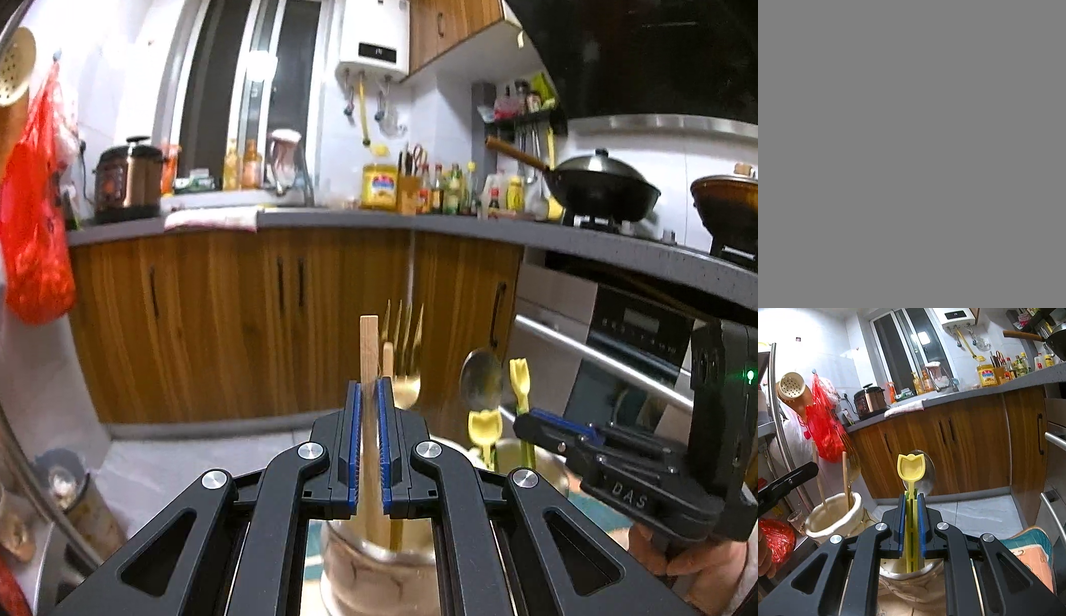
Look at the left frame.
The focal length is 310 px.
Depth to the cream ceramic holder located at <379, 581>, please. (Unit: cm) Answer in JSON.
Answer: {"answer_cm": 10.0}
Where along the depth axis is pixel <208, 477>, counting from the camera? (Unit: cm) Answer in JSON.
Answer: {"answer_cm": 6.0}
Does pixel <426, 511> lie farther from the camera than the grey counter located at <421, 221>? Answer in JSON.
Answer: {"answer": false}
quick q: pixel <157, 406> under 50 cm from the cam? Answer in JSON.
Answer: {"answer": false}
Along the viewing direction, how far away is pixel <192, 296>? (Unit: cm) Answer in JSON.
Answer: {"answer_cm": 80.4}
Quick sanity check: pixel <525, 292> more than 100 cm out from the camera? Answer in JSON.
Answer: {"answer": false}
